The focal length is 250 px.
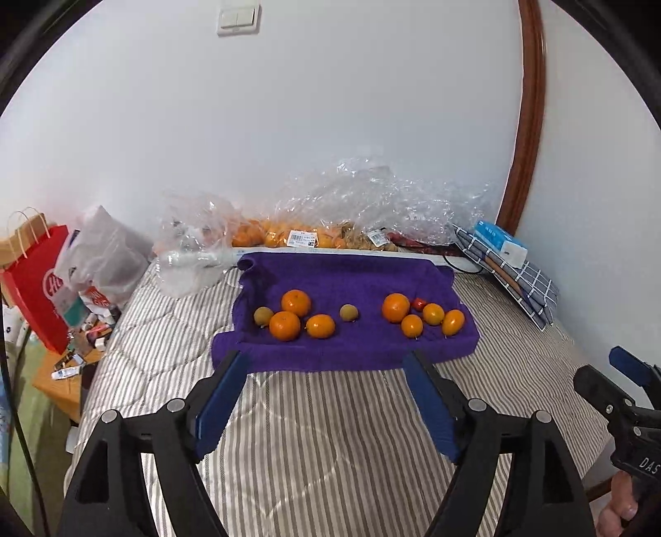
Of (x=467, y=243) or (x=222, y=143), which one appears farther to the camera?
(x=467, y=243)

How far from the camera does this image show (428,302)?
1.338ft

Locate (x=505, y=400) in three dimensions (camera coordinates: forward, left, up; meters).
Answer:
(0.263, -0.249, -0.158)

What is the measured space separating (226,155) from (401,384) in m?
0.539

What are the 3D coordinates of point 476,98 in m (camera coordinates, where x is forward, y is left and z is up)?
(0.440, -0.395, 0.493)

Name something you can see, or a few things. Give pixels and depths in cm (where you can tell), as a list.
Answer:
- striped bed (331, 434): 23.3 cm
- red paper bag (34, 289)
- purple towel (343, 272): 45.2 cm
- clear bags (331, 214)
- small red fruit (418, 304): 38.2 cm

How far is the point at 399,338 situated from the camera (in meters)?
0.344

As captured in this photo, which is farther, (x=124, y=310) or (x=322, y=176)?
(x=322, y=176)

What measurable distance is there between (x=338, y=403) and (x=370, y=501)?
0.119 metres

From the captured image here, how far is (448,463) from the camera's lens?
0.663 ft

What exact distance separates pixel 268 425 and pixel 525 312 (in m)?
0.530

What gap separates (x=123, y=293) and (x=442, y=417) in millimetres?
625

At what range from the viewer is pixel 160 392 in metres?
0.238

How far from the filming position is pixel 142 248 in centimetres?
54.5

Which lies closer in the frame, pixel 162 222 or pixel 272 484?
pixel 272 484

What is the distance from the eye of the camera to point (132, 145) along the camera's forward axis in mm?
388

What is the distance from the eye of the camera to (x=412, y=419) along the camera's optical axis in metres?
0.251

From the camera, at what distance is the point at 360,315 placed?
37.4 cm
